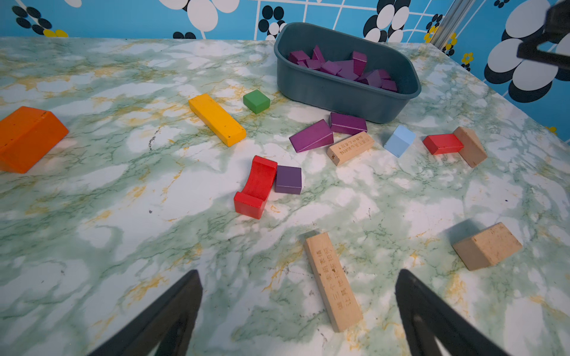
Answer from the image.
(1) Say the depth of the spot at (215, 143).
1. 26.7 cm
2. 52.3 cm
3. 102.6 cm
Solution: 1. 26.7 cm
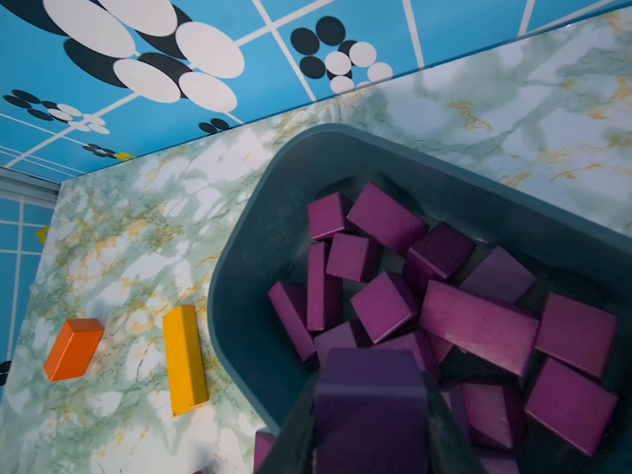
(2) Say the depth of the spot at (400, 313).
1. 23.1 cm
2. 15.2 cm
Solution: 2. 15.2 cm
